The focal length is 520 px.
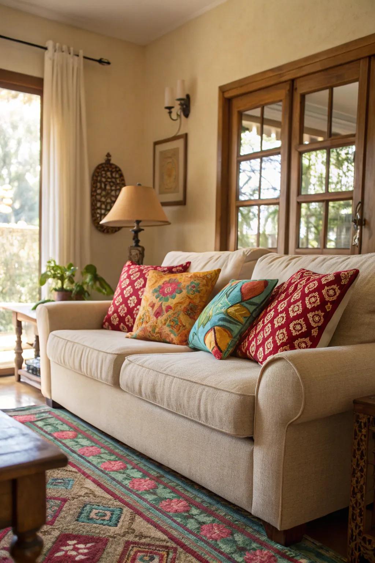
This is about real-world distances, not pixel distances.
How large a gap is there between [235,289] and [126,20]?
2.86 m

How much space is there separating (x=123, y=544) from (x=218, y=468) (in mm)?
403

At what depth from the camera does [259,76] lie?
11.4 feet

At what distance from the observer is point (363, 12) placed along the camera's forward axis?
2.84 m

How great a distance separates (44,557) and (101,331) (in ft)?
5.04

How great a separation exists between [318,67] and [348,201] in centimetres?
82

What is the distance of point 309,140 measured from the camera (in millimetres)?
3230

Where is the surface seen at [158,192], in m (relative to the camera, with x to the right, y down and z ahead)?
(-0.25, -0.76, 4.50)

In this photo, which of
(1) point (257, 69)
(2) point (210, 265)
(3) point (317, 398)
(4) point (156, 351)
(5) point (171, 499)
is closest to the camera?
(3) point (317, 398)

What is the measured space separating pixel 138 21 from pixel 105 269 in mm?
2015

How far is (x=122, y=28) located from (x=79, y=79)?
0.57m

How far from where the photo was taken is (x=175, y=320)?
8.51ft

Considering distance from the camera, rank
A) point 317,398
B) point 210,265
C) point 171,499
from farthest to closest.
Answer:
point 210,265 > point 171,499 > point 317,398

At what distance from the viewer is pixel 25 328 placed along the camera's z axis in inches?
165

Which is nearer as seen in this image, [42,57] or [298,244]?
[298,244]

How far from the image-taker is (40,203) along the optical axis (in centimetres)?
417

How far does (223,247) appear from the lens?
388cm

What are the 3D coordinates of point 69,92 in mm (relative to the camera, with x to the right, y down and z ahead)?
(-924, -1481, 4113)

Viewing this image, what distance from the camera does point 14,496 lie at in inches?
44.9

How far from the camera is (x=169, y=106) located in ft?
13.5

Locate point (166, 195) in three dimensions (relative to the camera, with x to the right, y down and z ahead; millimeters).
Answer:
(-177, -724, 4402)

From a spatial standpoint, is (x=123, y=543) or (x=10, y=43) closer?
(x=123, y=543)
